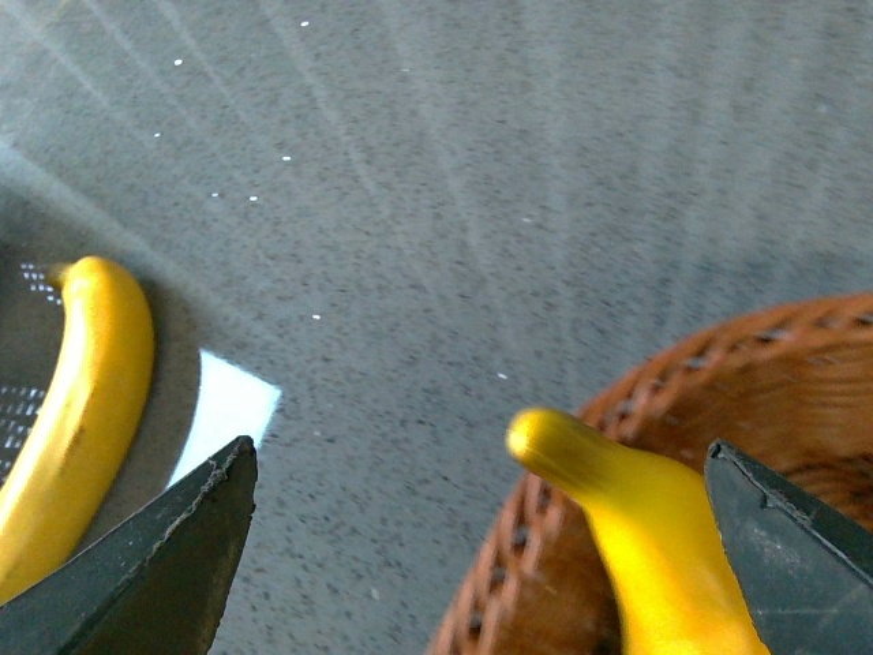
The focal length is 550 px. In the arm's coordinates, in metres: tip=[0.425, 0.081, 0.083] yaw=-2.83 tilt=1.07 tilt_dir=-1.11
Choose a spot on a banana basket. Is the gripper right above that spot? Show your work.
Banana basket: pixel (774, 381)
Going straight down, the gripper lands at: (519, 522)
Offset right in the image ≈ 0.077 m
Offset up in the image ≈ 0.037 m
Image right, in the arm's axes = (cos(yaw), sin(yaw)) = (cos(-2.83), sin(-2.83)) = (-0.952, -0.307)
Image up, in the arm's axes = (-sin(yaw), cos(yaw)) = (0.307, -0.952)
Move = offset right × image right + offset up × image up = 0.077 × (-0.952, -0.307) + 0.037 × (0.307, -0.952) = (-0.062, -0.059) m
Target = tip + move = (0.425, 0.081) + (-0.062, -0.059) = (0.363, 0.022) m
Length of the move = √((-0.062)² + (-0.059)²) = 0.086 m
Lined up (within 0.02 m)? 0.086 ≥ 0.02, so no
